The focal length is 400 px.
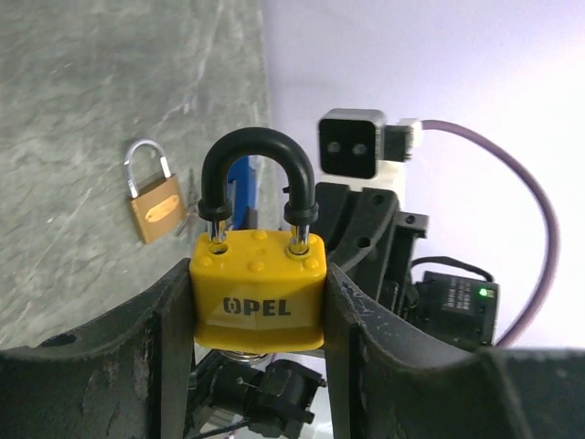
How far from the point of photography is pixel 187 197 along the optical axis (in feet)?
1.532

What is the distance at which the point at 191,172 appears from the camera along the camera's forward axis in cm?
47.1

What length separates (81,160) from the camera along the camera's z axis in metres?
0.337

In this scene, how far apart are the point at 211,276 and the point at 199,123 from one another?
0.392 meters

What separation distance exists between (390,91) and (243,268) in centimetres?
53.9

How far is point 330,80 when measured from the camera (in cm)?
62.6

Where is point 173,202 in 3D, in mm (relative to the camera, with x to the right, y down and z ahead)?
(-130, -18, 424)

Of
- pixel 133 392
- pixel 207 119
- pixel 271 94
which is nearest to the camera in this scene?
pixel 133 392

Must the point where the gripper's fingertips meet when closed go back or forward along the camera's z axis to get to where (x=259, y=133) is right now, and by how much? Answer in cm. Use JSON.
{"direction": "back", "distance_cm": 4.3}

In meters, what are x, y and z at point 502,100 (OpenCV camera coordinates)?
(0.282, -0.160, 0.537)

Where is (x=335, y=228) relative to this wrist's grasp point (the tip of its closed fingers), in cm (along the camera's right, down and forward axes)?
(3.5, -1.3, 7.8)

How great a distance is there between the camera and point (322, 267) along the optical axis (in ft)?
0.409

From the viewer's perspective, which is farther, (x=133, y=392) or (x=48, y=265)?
(x=48, y=265)

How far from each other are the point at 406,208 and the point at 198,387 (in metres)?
0.411

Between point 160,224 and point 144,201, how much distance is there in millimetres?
33

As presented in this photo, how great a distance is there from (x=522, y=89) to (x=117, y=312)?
584mm

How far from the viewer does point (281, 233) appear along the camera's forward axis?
5.29 inches

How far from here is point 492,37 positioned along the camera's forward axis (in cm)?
51.8

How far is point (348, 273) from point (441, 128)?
1.424 feet

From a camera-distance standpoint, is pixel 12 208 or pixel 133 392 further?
pixel 12 208

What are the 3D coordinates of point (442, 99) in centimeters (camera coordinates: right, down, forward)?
(21.3, -17.1, 56.7)

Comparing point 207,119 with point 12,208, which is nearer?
point 12,208

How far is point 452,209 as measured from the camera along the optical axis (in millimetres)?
615

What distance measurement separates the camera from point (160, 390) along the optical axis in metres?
0.087

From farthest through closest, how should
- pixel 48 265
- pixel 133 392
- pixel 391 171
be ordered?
pixel 48 265 → pixel 391 171 → pixel 133 392

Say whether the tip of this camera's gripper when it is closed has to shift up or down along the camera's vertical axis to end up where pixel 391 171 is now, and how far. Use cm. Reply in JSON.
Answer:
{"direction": "up", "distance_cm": 5.0}

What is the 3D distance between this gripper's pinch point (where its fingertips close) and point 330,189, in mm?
110
